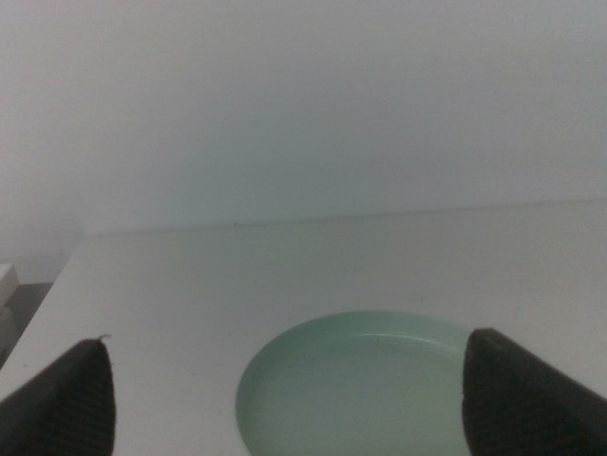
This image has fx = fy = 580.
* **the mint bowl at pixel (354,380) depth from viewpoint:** 41 cm
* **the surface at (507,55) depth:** 60 cm
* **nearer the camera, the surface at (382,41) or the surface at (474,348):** the surface at (474,348)
